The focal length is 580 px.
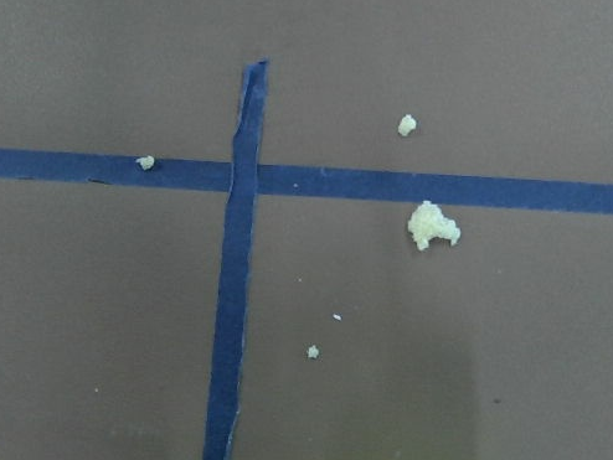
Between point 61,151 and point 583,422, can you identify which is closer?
point 583,422

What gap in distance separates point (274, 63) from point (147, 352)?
0.103 m

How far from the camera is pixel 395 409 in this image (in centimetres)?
17.9

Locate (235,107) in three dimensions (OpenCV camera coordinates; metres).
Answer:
(-0.024, -0.041, 0.194)

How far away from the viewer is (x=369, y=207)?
0.612ft

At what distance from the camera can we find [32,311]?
0.191 meters

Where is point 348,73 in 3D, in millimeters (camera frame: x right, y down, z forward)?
(14, -52, 192)

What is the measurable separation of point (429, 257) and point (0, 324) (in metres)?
0.139

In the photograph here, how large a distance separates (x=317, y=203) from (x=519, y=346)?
79mm

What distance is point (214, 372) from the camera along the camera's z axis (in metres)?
0.185

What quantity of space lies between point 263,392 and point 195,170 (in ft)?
0.246

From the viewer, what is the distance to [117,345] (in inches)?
7.39

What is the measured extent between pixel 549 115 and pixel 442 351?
8.5 centimetres

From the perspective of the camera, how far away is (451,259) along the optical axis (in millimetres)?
183

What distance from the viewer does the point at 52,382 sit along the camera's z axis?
188 mm

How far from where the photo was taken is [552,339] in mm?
178

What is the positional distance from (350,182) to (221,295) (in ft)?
0.181

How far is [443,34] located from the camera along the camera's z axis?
0.191 meters

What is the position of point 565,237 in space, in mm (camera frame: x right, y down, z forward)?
(83, 2, 181)
